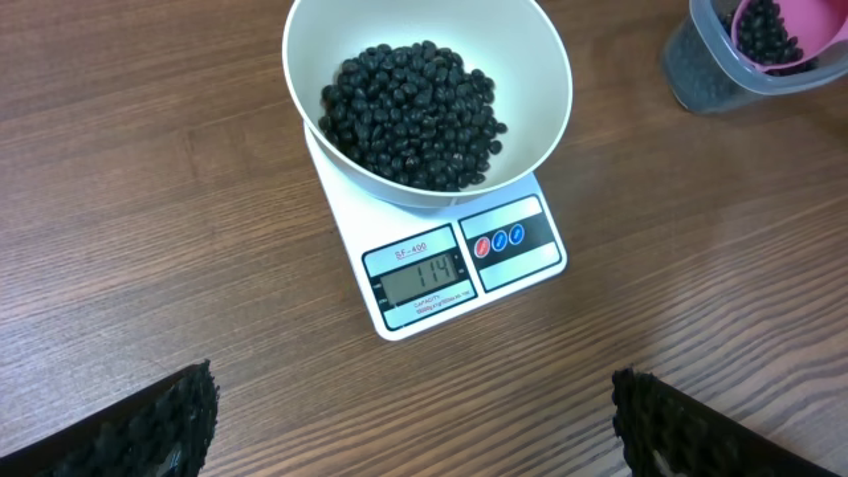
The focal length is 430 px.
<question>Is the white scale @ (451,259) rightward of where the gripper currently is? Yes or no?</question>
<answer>Yes</answer>
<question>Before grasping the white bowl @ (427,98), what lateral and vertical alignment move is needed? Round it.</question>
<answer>0 centimeters to the right; 3 centimeters up</answer>
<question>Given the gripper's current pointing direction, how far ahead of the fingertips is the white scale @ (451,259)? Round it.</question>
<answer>~19 centimeters</answer>
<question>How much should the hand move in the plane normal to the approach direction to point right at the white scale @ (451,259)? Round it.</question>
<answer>2 centimeters to the right; 7 centimeters down</answer>
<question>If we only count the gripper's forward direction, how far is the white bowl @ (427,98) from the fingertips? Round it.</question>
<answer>~22 centimeters</answer>
